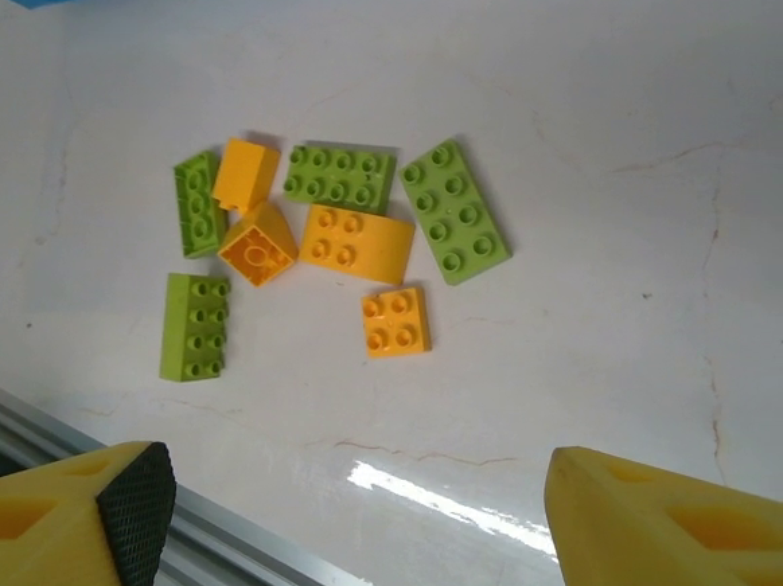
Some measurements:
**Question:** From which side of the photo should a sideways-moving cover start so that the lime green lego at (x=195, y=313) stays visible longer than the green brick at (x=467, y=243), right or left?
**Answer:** right

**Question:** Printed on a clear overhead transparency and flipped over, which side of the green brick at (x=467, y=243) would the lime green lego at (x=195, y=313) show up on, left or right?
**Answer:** right

